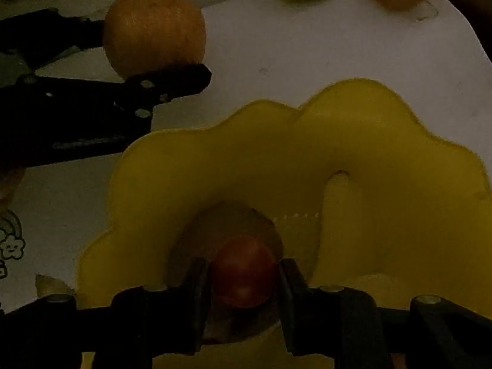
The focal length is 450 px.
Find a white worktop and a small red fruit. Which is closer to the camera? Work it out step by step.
White worktop: pixel (358, 51), depth ≈ 33.5 cm
Small red fruit: pixel (243, 270), depth ≈ 13.6 cm
Comparison: 13.6 < 33.5
Closer to the camera: small red fruit
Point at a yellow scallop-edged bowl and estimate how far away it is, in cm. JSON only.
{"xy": [448, 183], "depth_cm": 19.6}
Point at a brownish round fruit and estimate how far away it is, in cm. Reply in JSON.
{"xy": [203, 230], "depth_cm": 22.5}
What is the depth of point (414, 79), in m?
0.32
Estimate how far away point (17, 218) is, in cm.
30.6
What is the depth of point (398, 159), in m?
0.21
